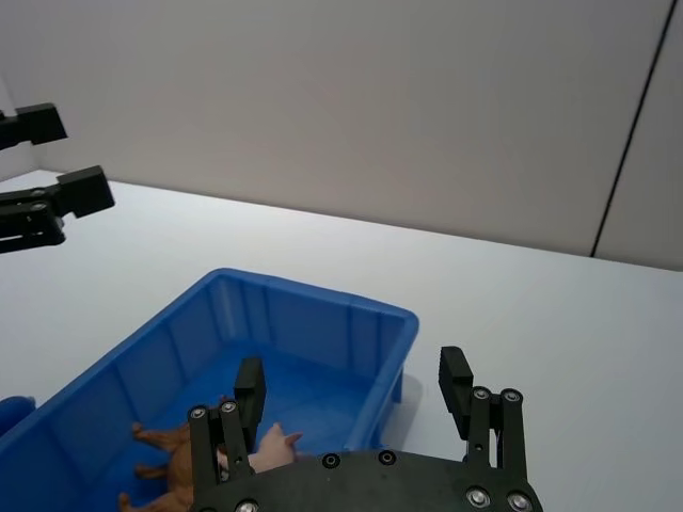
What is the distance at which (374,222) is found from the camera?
58.7 centimetres

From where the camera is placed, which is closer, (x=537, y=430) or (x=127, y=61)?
(x=537, y=430)

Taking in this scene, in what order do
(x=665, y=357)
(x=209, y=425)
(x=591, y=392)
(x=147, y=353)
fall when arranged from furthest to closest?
(x=665, y=357)
(x=591, y=392)
(x=147, y=353)
(x=209, y=425)

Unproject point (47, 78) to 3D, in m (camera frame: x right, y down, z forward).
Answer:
(-0.483, -0.295, 0.687)

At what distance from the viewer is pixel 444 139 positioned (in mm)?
494

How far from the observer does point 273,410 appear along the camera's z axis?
315 mm

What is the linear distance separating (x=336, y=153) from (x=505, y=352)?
0.33 metres

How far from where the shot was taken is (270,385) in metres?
0.34

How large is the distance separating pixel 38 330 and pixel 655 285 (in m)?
0.63

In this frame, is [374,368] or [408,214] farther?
[408,214]

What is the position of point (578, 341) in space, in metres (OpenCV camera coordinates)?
(0.212, 0.076, 0.370)

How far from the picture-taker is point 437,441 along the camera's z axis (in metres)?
0.29

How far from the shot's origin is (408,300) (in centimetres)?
42.9

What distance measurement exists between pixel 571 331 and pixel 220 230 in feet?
1.41

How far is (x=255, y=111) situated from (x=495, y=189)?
0.33 meters

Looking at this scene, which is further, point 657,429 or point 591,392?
point 591,392

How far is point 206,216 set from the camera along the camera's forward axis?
60.9 cm

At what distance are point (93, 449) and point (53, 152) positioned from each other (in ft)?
2.34

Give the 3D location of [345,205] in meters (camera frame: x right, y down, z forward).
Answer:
(0.007, -0.072, 0.591)

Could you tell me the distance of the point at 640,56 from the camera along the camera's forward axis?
1.266 feet

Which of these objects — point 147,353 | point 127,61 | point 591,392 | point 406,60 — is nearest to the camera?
point 147,353

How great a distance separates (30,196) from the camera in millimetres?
175

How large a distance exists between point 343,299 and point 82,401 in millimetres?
179
